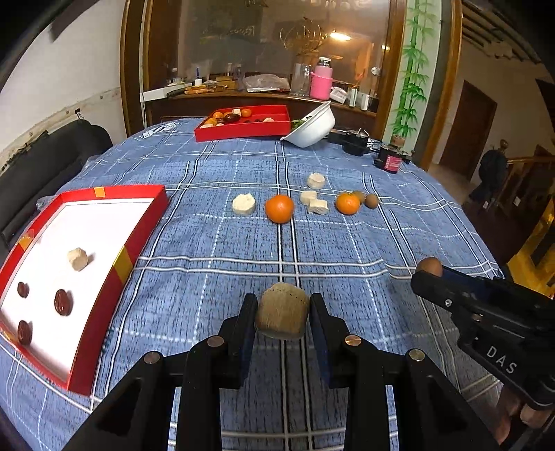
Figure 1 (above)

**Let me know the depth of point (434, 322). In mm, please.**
164 mm

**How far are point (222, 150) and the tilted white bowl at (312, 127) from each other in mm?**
189 mm

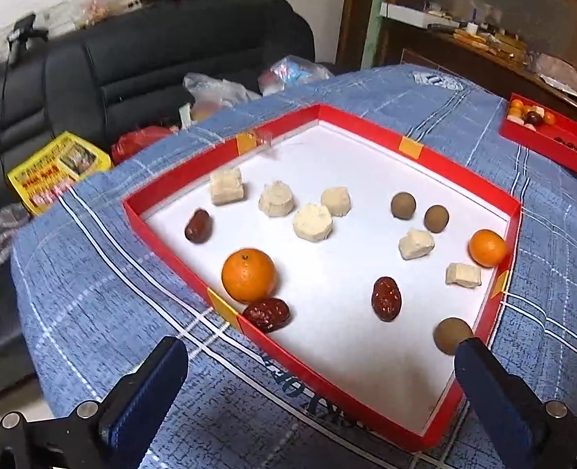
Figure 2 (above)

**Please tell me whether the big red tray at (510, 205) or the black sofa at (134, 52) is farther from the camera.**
The black sofa

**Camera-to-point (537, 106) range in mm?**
506 mm

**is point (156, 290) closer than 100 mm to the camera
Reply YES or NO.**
NO

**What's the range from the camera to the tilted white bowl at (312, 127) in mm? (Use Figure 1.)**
377 mm

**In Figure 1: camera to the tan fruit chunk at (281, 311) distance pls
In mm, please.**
101 mm

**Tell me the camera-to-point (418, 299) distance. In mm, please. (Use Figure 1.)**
185 mm

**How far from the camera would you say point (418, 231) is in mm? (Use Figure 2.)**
214 mm

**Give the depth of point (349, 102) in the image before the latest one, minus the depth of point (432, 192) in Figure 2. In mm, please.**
355 mm

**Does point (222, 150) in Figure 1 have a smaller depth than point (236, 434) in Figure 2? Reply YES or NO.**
NO

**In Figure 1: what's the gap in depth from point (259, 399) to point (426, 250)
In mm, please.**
122 mm

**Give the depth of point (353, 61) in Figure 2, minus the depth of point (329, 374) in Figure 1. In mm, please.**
1272 mm

